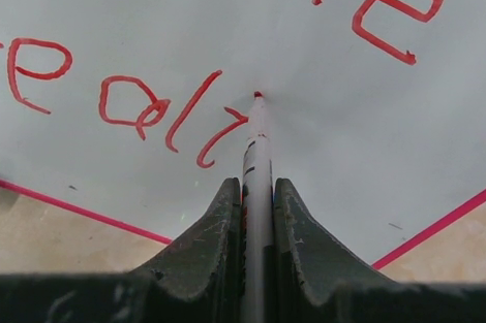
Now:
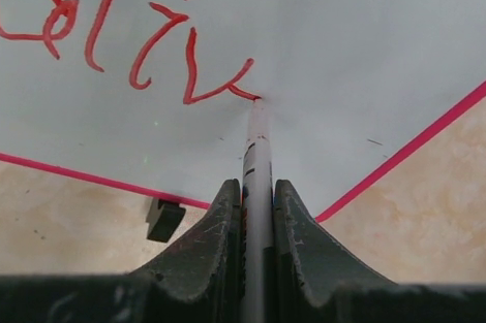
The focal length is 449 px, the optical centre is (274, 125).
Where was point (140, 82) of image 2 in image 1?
[205, 162]
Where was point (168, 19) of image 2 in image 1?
[236, 119]
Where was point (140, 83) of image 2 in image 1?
[205, 163]
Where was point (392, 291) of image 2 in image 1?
on the gripper
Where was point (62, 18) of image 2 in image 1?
[154, 111]
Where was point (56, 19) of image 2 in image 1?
[149, 112]
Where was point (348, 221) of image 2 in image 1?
hidden
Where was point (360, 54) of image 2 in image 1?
[387, 155]
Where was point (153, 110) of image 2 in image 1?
[213, 184]
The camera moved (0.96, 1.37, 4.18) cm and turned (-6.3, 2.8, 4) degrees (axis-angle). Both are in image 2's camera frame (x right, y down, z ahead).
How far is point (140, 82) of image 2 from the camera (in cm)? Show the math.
In image 1: (205, 162)
Lens distortion: small
With the camera's turn undone = (205, 162) rotated by (6.3, -2.8, -4) degrees = (184, 118)
Parallax in x = 184 - 140 = 44 px
Pixels from centre = 184 - 274 = -90 px
Depth = (focal length · move right - pixels from centre · move ahead) / parallax = (449 · 0.96 - (-90) · 4.18) / 44 = (431.04 - (-376.2)) / 44 = 807.24 / 44 = 18.3 cm
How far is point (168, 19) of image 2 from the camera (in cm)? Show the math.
In image 1: (236, 119)
Lens distortion: small
With the camera's turn undone = (236, 119) rotated by (6.3, -2.8, -4) degrees = (211, 73)
Parallax in y = 73 - 19 = 54 px
Pixels from centre = 73 - 125 = -52 px
Depth = (focal length · move down - pixels from centre · move ahead) / parallax = (449 · 1.37 - (-52) · 4.18) / 54 = (615.13 - (-217.36)) / 54 = 832.49 / 54 = 15.4 cm
